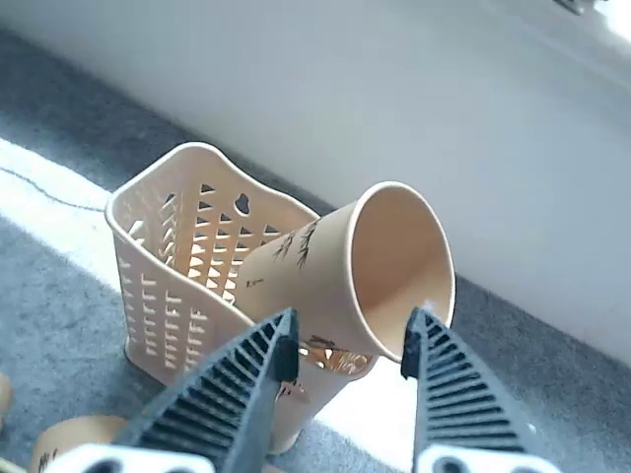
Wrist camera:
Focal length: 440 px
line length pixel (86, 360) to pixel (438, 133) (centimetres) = 32
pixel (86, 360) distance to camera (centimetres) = 31
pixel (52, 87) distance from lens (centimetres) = 45
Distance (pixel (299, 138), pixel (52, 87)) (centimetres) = 25
